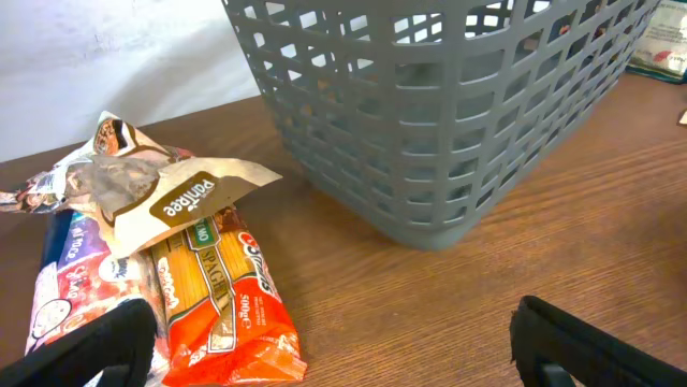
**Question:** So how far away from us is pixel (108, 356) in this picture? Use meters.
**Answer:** Roughly 0.075m from the viewpoint.

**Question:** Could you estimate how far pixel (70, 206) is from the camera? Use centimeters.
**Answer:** That's 29.8cm.

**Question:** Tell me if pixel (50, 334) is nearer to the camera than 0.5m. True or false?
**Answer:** true

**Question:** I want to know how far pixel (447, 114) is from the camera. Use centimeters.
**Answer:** Approximately 17.5cm.

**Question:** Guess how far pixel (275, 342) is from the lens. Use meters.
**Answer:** Maybe 0.227m.

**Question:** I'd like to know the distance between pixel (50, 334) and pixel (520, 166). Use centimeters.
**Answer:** About 36.8cm apart.

